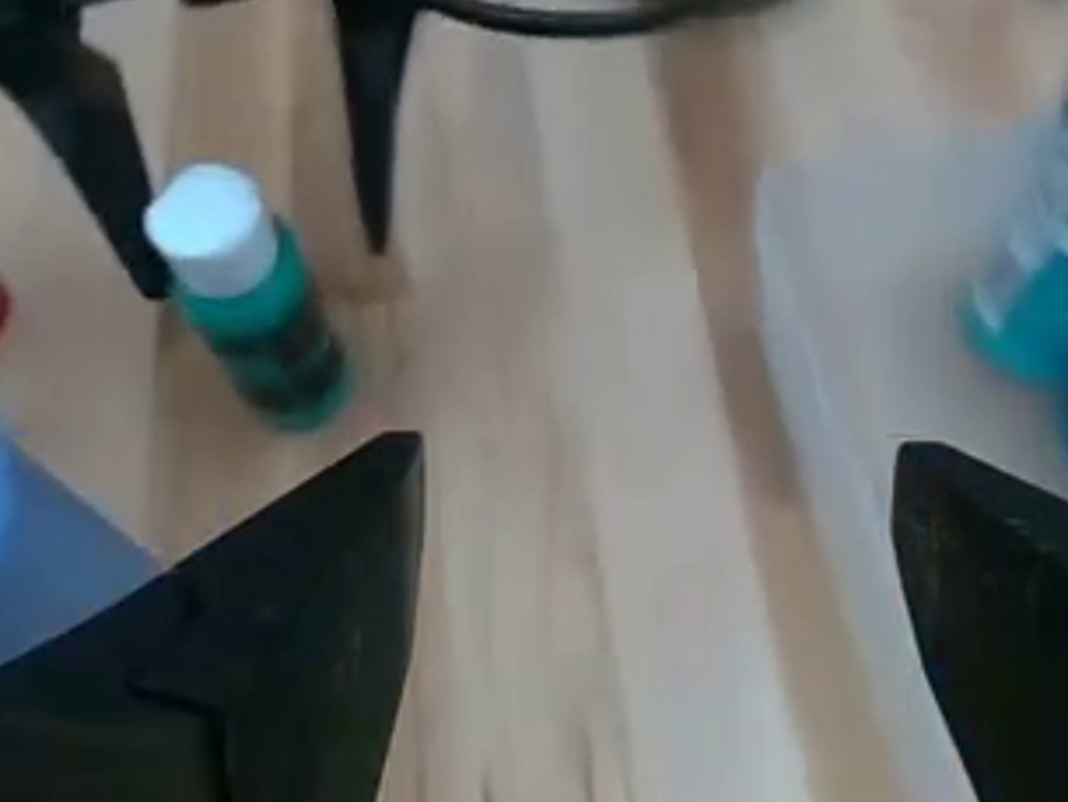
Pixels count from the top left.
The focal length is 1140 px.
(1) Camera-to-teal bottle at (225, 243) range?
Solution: 26.6 cm
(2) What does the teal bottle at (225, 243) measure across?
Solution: 3.1 cm
